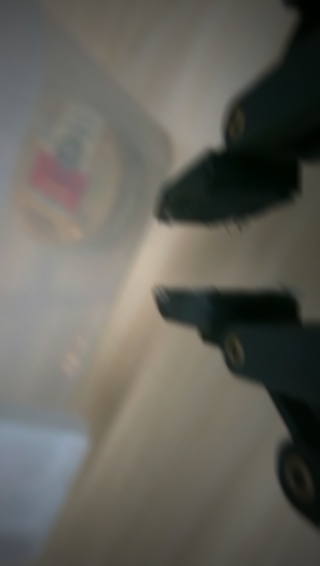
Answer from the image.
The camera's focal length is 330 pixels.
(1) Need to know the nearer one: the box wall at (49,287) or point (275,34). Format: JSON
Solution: {"answer": "point (275,34)"}
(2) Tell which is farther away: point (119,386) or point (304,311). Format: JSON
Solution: {"answer": "point (119,386)"}
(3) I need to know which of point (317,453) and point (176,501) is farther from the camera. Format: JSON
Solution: {"answer": "point (176,501)"}
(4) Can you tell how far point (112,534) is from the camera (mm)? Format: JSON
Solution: {"answer_mm": 194}
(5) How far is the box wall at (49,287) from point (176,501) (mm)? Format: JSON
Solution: {"answer_mm": 137}
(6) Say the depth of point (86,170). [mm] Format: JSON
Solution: {"answer_mm": 183}
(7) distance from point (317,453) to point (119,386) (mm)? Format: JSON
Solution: {"answer_mm": 145}
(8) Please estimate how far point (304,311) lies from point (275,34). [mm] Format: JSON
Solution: {"answer_mm": 121}
